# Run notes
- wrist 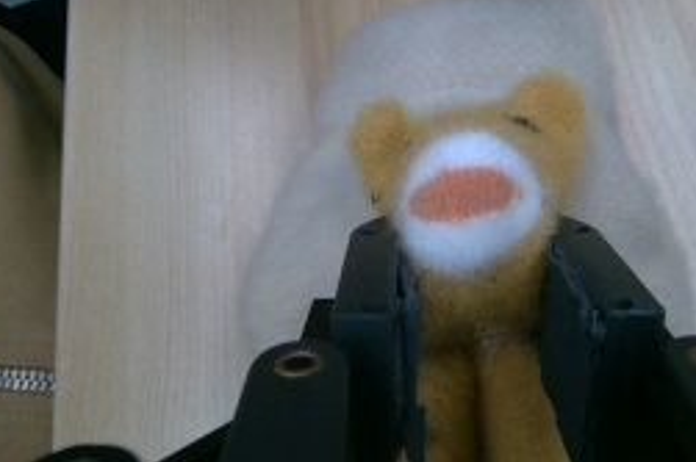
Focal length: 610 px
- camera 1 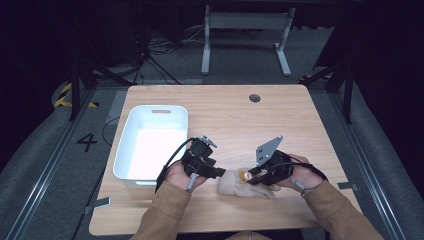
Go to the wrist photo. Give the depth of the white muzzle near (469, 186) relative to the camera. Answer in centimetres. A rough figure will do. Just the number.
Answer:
8
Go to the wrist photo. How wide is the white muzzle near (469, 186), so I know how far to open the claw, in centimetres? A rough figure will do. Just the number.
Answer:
2
